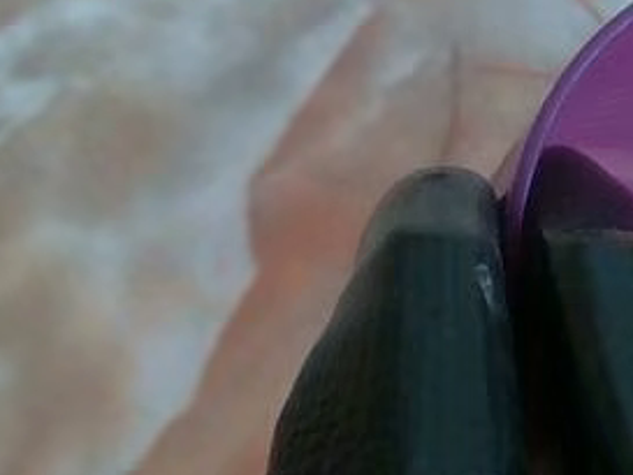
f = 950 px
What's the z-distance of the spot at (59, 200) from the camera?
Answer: Its depth is about 8.5 in.
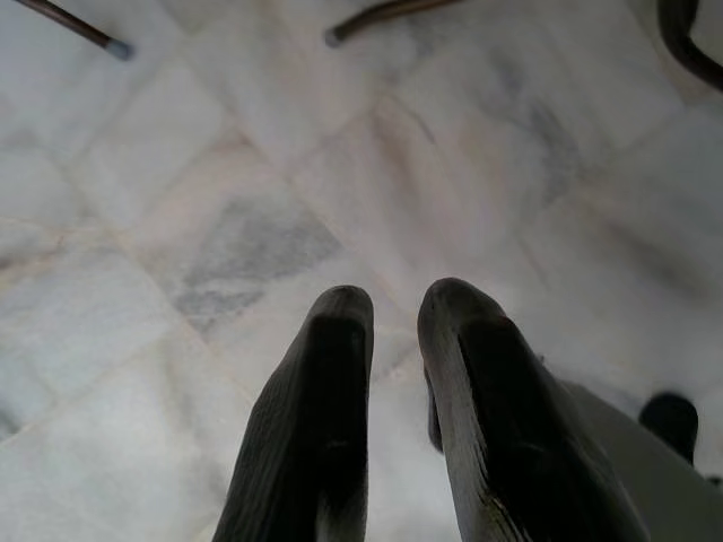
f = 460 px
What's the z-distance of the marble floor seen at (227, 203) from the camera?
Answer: Its depth is about 28.1 in.
